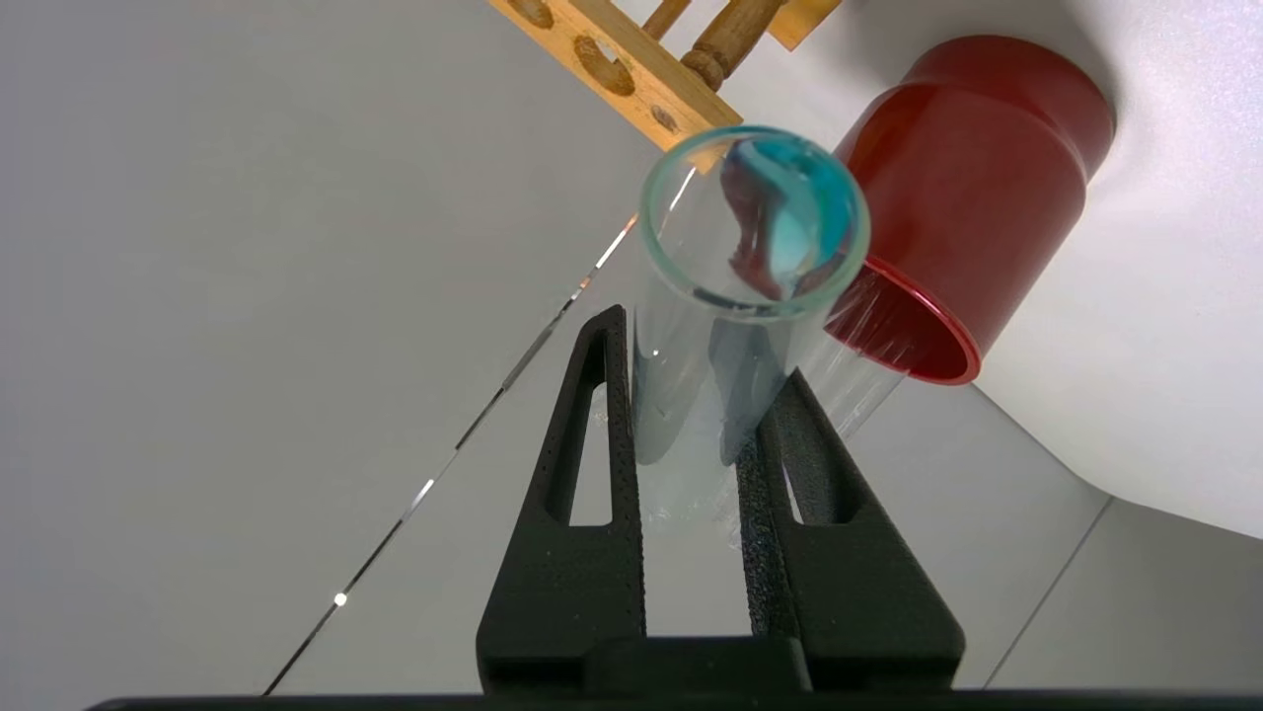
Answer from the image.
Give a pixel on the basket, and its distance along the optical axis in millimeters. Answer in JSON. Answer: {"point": null, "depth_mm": null}
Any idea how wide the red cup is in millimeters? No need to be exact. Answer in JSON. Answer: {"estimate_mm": 74}
